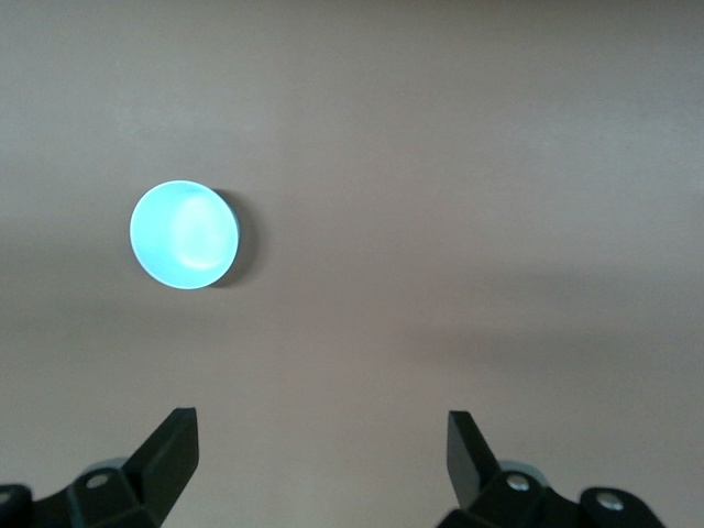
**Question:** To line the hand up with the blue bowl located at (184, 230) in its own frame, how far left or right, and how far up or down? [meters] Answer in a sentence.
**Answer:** To center the blue bowl located at (184, 230) on the tool axis, the gripper moves 0.187 meters to the left and 0.062 meters up.

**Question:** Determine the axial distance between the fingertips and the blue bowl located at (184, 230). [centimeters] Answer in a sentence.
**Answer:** The along-axis distance from the fingertips to the blue bowl located at (184, 230) works out to 34.8 centimeters.

